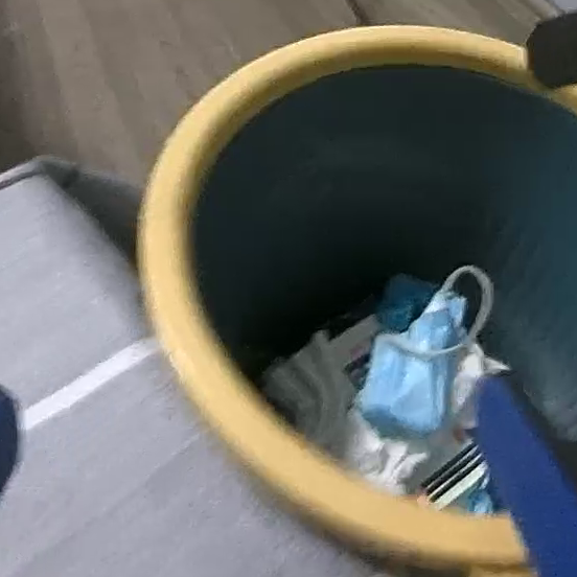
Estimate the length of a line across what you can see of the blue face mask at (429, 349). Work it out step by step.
Real size ~ 4.7 cm
Edge pixels: (382, 332), (458, 360)
Size in pixels = sqrt((458 - 382)**2 + (360 - 332)**2) = 81 px
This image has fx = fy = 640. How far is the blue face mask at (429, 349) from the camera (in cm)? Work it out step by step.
Depth = focal length * real size / size in pixels = 640 * 4.7 / 81 = 37.1 cm
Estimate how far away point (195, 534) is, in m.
0.190
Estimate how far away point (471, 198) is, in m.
0.374
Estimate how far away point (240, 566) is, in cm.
18.3
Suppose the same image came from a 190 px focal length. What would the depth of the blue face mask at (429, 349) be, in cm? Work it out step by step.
Depth = focal length * real size / size in pixels = 190 * 4.7 / 81 = 11.0 cm
